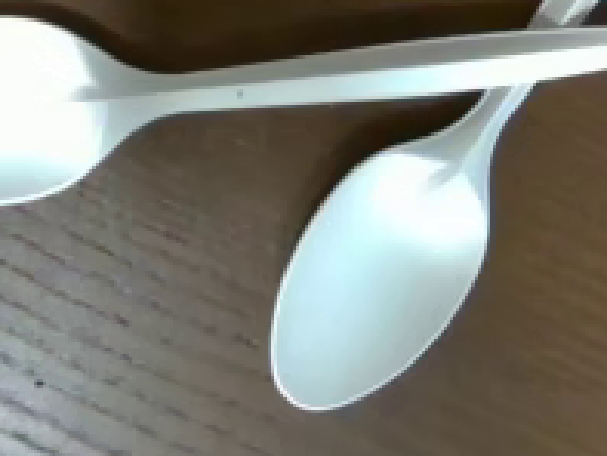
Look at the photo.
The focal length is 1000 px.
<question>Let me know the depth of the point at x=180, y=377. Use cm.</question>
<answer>Estimated at 22.2 centimetres.</answer>
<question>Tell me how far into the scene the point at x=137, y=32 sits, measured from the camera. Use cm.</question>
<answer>It's about 20.9 centimetres away.</answer>
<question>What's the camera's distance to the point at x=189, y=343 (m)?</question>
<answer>About 0.221 metres.</answer>
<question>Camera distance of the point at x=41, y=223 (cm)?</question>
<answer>I'd estimate 21.4 centimetres.</answer>
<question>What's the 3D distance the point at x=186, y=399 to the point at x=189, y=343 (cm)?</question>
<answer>approx 1.2 centimetres</answer>
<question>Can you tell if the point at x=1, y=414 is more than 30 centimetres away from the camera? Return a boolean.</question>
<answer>false</answer>
